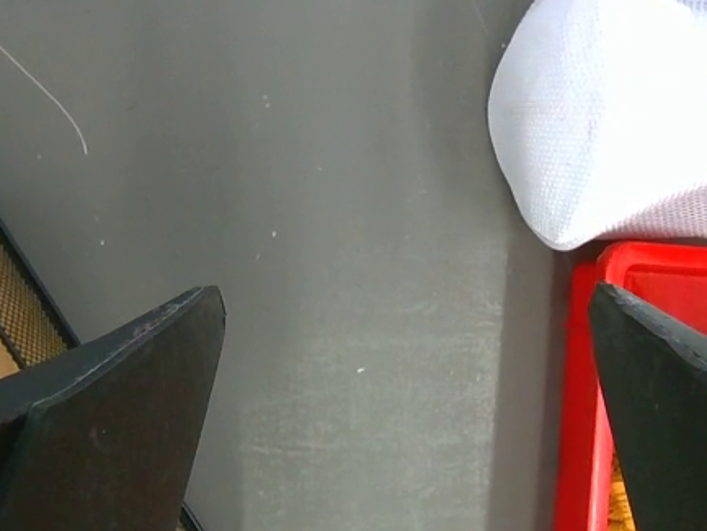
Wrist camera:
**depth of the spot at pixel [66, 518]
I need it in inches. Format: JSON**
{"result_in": 3.5}

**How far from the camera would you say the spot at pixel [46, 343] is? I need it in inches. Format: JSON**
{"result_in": 14.7}

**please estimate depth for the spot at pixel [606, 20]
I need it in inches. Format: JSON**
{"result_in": 12.0}

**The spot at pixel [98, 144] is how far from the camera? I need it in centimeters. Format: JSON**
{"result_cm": 40.4}

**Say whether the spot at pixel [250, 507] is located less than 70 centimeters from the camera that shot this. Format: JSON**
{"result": true}

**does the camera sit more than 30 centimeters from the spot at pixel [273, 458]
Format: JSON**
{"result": true}

